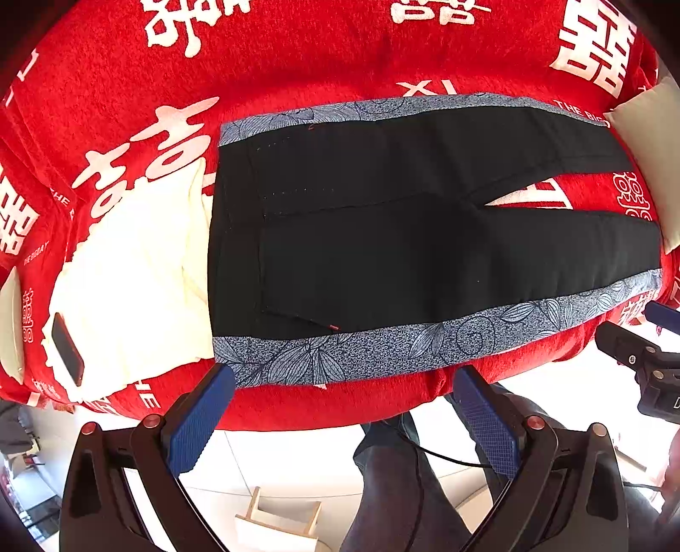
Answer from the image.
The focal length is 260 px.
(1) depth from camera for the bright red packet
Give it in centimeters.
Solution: Bright red packet not visible.
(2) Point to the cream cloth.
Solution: [140, 272]
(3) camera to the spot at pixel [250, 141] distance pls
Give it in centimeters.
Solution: 28.2 cm.
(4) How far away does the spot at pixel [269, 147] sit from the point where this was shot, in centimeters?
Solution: 27.6 cm.
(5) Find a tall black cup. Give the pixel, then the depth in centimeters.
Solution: Can't see any tall black cup.
